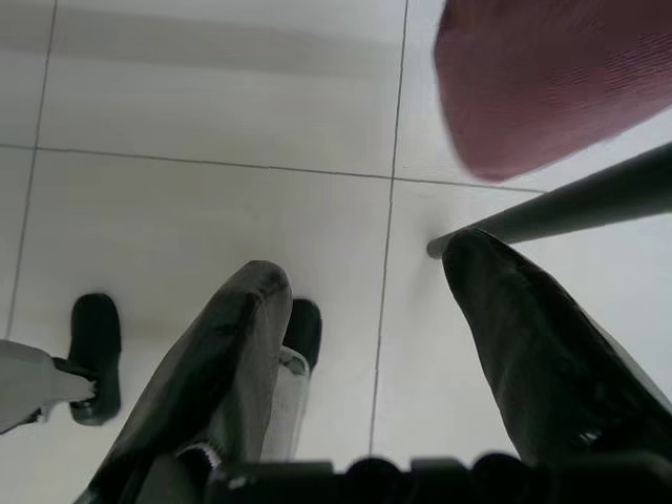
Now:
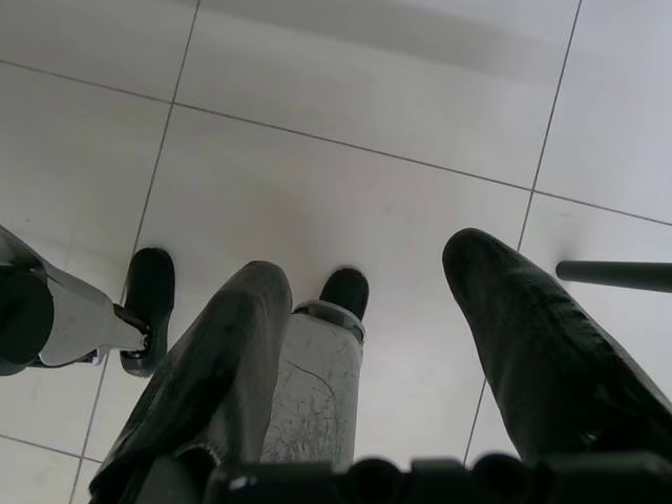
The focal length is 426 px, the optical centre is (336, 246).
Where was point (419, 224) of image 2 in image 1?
[288, 226]
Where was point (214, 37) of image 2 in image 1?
[72, 82]
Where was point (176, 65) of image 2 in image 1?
[38, 113]
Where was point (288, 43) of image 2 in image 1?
[143, 78]
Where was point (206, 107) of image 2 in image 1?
[70, 148]
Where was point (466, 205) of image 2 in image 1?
[331, 202]
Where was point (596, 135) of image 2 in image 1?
[443, 119]
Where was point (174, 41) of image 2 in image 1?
[33, 91]
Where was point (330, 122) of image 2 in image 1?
[191, 144]
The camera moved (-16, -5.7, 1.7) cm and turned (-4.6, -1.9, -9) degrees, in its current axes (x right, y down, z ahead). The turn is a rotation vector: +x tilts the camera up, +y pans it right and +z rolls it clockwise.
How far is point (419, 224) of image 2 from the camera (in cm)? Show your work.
In image 1: (288, 226)
Lens distortion: small
Without the rotation = (288, 226) rotated by (4.6, 1.9, 9) degrees = (308, 186)
Disparity in x = 308 - 419 = -111 px
Pixels from centre = 308 - 336 = -28 px
Depth = (focal length * move right - pixels from centre * move ahead) / disparity = (426 * (-16) - (-28) * 1.7) / (-111) = (-6816 - (-47.6)) / (-111) = -6768.4 / (-111) = 61.0 cm
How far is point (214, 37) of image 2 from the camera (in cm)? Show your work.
In image 1: (72, 82)
Lens distortion: small
Without the rotation = (72, 82) rotated by (4.6, 1.9, 9) degrees = (113, 5)
Disparity in x = 113 - 214 = -101 px
Pixels from centre = 113 - 336 = -223 px
Depth = (focal length * move right - pixels from centre * move ahead) / disparity = (426 * (-16) - (-223) * 1.7) / (-101) = (-6816 - (-379.1)) / (-101) = -6436.9 / (-101) = 63.7 cm
